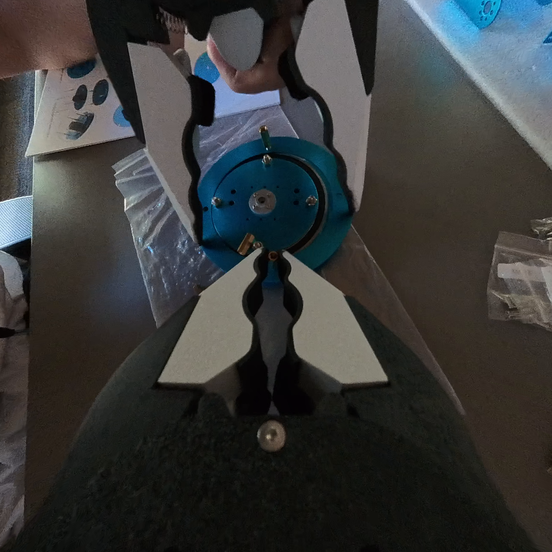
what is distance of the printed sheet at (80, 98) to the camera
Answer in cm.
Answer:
27.4 cm
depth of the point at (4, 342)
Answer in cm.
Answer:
29.1 cm
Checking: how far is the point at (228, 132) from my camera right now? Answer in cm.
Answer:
22.9 cm
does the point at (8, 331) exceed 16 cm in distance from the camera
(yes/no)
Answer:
Yes
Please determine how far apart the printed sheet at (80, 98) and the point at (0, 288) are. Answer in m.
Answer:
0.272 m
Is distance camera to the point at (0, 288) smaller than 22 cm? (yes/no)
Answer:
No
